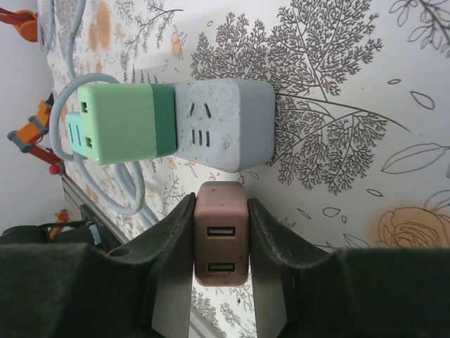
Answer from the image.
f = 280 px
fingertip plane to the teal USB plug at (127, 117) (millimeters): 28
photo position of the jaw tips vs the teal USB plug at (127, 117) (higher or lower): lower
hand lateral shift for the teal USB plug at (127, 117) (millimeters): left 49
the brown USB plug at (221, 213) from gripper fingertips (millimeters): 29
